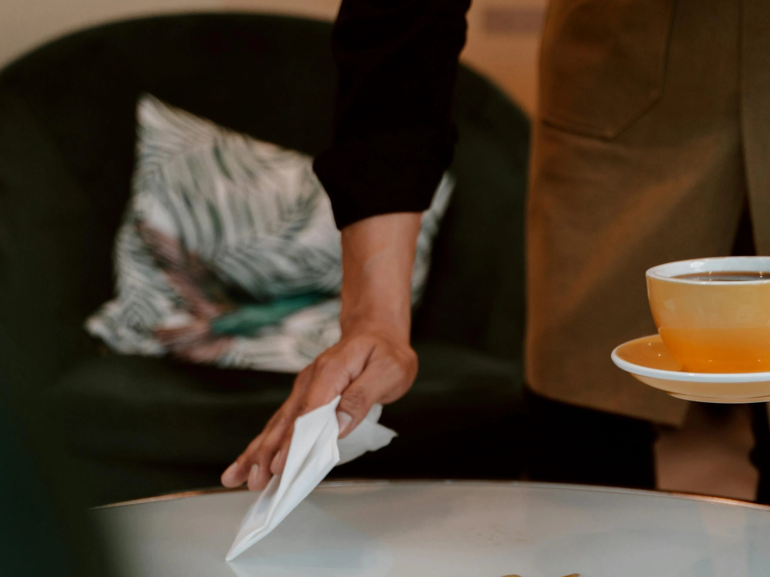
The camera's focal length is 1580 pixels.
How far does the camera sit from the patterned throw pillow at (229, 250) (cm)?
215.2 centimeters
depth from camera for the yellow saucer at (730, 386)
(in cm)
94.9 centimeters
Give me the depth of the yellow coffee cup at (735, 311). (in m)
0.971 meters
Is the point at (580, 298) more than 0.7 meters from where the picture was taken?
Yep
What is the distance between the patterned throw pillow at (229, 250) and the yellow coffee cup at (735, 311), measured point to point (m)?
1.284 meters
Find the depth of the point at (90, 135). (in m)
2.171 meters
